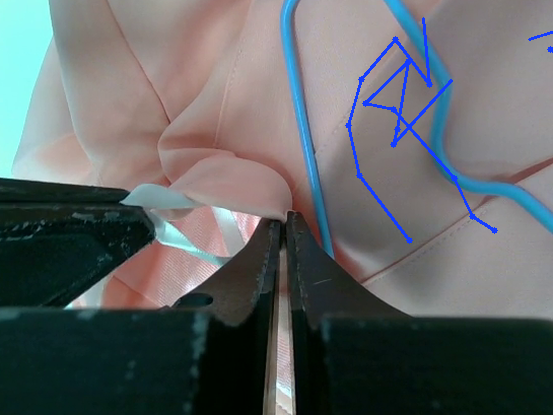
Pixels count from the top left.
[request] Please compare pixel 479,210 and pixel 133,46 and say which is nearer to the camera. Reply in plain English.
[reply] That's pixel 479,210.
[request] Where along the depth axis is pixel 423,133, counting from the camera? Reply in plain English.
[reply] I'd estimate 5.5 inches.
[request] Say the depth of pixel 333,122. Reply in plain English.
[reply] Roughly 5.9 inches from the viewpoint.
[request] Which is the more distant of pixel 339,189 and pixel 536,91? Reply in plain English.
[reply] The more distant is pixel 339,189.
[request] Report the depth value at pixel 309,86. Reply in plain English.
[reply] 6.0 inches or so.
